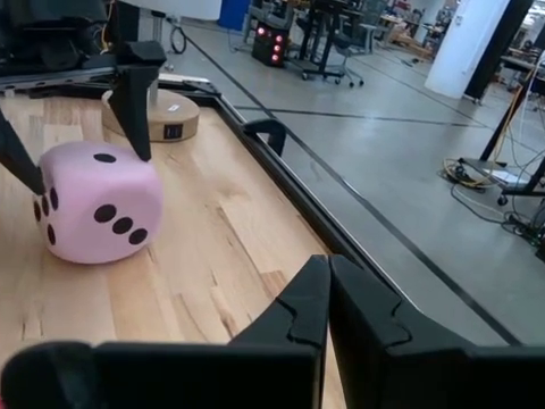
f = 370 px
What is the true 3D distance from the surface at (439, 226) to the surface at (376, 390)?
Close to 254 cm.
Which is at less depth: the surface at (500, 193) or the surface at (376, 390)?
The closer one is the surface at (376, 390).
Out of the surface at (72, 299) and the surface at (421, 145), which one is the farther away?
It would be the surface at (421, 145).
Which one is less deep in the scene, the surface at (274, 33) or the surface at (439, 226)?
The surface at (439, 226) is nearer the lens.
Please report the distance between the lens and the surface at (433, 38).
Around 529 cm.
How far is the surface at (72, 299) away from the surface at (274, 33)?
I get 487 cm.
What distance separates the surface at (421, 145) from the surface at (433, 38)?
Around 268 cm, point to point.
